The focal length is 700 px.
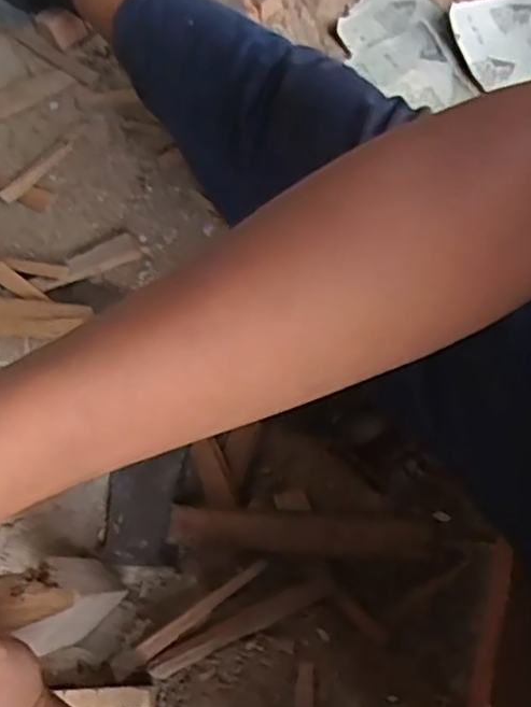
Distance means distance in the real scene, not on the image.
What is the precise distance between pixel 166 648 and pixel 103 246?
0.359 metres

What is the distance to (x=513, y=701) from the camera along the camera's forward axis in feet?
1.270

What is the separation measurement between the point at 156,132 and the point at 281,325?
1.847 feet

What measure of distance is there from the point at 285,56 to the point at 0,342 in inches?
13.37

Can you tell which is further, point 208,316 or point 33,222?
point 33,222

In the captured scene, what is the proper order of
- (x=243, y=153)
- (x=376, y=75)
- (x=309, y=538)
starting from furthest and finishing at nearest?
(x=376, y=75) → (x=243, y=153) → (x=309, y=538)

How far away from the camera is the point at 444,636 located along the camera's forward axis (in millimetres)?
530

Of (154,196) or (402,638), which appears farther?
(154,196)

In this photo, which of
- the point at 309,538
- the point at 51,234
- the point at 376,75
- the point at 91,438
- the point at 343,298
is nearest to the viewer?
the point at 91,438

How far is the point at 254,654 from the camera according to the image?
0.528m

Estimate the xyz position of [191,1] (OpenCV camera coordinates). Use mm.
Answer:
(-61, -286, 598)

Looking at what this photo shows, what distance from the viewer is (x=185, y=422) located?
200mm

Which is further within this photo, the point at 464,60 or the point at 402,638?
the point at 464,60

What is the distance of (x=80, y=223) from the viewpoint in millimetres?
686

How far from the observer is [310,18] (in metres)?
0.776

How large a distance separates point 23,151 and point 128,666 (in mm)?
496

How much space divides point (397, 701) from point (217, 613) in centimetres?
15.2

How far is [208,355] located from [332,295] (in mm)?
40

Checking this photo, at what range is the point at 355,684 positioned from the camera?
0.521 meters

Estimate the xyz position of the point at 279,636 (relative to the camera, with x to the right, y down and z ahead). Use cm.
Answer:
(1.1, 22.1, 53.2)

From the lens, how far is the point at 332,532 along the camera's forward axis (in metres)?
0.512

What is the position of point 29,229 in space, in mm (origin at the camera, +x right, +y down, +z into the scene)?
(-225, -117, 676)

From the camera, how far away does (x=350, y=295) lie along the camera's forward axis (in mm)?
201
